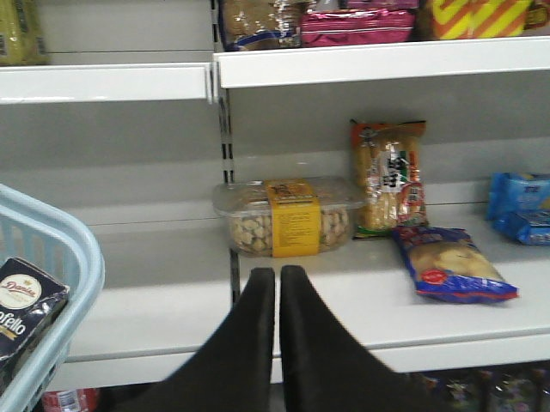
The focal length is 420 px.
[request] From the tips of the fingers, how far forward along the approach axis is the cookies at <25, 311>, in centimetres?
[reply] 10.8cm.
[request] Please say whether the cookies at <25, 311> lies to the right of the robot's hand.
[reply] No.
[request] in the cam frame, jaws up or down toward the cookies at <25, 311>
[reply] Down.
